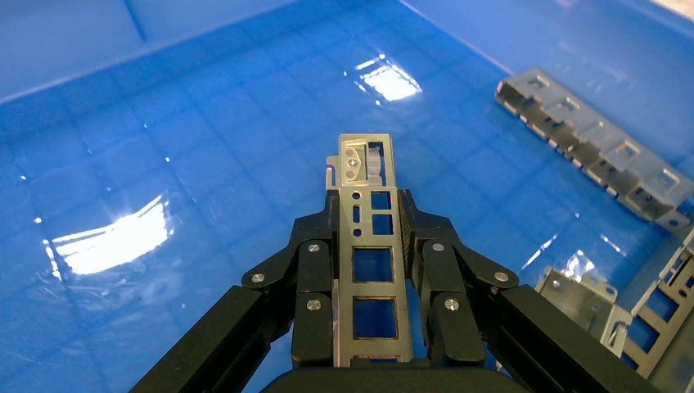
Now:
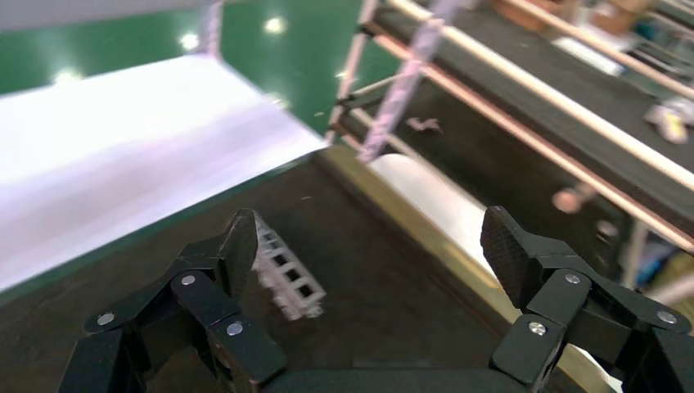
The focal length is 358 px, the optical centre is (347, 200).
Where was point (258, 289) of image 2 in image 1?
out of view
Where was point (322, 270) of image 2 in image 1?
out of view
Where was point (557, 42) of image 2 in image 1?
out of view
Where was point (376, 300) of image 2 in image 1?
out of view
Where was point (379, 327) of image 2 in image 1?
out of view
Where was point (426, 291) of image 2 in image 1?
out of view
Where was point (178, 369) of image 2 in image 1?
out of view
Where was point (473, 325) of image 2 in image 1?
out of view
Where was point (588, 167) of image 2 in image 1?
out of view
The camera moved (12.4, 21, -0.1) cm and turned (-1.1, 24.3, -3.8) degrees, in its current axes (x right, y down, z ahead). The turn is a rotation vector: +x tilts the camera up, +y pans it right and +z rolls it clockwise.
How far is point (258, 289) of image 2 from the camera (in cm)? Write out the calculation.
Match in image 1: out of view, so can't triangulate
Estimated depth ≈ 37.5 cm
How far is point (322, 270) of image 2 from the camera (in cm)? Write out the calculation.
Match in image 1: out of view, so can't triangulate
Estimated depth ≈ 41.8 cm
